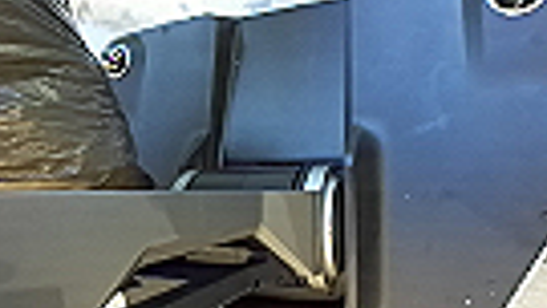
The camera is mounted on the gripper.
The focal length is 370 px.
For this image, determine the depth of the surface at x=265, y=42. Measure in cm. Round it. approximately 56 cm
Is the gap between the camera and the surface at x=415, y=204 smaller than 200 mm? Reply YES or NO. NO
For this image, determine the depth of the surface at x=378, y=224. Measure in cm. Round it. approximately 38 cm
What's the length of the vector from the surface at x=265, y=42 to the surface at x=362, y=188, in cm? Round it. approximately 29 cm
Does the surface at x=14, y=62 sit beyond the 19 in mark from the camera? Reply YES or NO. NO
